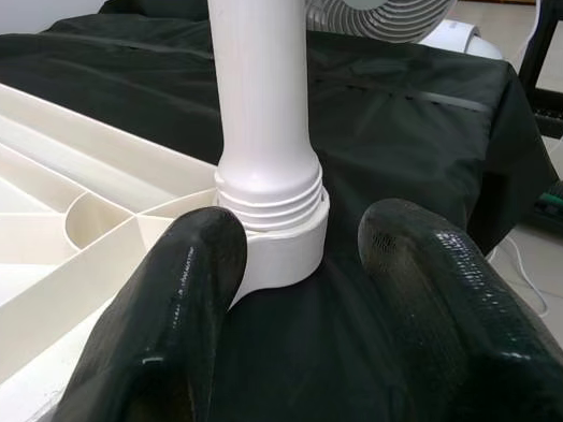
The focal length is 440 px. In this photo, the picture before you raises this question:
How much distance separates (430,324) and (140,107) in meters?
0.355

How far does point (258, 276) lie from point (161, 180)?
3.64 inches

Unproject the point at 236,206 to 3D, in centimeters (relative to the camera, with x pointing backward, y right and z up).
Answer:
(-20.6, -2.1, 0.2)

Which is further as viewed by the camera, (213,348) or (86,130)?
(86,130)

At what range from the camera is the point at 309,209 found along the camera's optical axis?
21.3 centimetres

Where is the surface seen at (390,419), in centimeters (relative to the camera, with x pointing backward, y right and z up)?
(-16.7, 4.0, -7.7)

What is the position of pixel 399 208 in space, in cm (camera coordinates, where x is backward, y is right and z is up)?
(-8.9, 2.4, 0.1)

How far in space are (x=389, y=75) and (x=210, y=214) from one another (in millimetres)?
389

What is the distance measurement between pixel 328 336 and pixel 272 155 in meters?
0.084

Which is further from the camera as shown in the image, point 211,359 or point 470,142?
point 470,142

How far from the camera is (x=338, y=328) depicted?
0.197 m

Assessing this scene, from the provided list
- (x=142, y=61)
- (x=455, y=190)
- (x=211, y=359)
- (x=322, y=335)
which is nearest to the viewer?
(x=211, y=359)

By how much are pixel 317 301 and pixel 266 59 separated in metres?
0.111

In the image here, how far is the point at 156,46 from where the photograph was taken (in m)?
0.520

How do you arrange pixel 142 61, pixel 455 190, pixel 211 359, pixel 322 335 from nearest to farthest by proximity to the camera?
pixel 211 359 → pixel 322 335 → pixel 455 190 → pixel 142 61

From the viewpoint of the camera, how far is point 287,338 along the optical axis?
0.192 meters

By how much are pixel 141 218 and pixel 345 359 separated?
0.107 m

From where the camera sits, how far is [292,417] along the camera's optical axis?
6.52 inches

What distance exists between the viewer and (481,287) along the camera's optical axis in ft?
0.211

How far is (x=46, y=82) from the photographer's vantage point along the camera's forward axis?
428 millimetres

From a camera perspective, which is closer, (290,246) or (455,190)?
(290,246)

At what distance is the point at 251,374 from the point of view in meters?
0.179

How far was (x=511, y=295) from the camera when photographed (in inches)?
2.53
